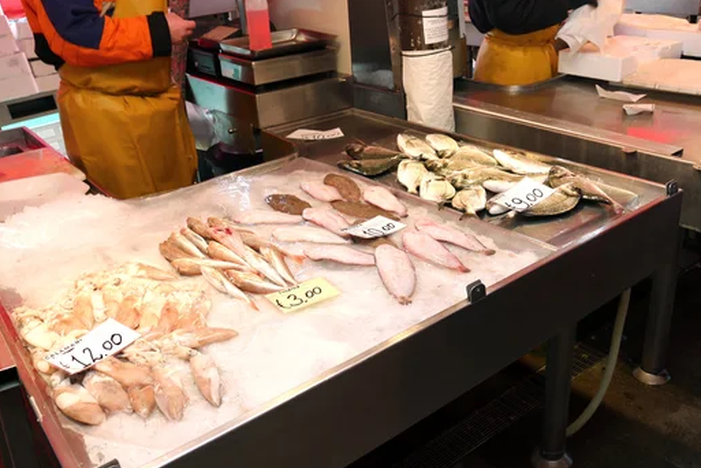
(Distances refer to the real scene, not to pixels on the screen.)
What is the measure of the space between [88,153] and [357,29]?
118 centimetres

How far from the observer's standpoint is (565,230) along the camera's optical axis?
5.20 feet

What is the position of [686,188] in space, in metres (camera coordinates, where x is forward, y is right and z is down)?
(1.93, 1.02, -0.14)

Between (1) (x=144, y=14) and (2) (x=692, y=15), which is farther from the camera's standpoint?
(2) (x=692, y=15)

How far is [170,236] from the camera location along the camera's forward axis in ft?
5.39

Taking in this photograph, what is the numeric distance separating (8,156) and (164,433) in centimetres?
188

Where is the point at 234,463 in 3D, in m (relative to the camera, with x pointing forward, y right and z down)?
(1.05, -0.19, 0.37)

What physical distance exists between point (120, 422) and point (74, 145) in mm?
1880

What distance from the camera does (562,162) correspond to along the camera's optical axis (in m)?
1.93

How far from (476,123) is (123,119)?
1362 mm

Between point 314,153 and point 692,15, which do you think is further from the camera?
point 692,15

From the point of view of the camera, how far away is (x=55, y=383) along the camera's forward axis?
45.2 inches

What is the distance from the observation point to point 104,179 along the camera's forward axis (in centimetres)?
263

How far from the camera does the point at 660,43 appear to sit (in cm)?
303

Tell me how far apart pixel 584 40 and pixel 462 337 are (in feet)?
6.20

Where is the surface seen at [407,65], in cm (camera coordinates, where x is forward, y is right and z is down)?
(250, 22, -65)

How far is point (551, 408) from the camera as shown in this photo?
1.97 metres

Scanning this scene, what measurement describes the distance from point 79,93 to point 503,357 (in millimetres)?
1912

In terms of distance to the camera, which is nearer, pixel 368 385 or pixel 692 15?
pixel 368 385

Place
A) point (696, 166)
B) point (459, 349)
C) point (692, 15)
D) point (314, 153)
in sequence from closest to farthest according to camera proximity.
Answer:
point (459, 349)
point (696, 166)
point (314, 153)
point (692, 15)

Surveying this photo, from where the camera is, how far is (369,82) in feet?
8.96

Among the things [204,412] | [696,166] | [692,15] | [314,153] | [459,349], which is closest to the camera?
[204,412]

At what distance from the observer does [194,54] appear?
10.4 feet
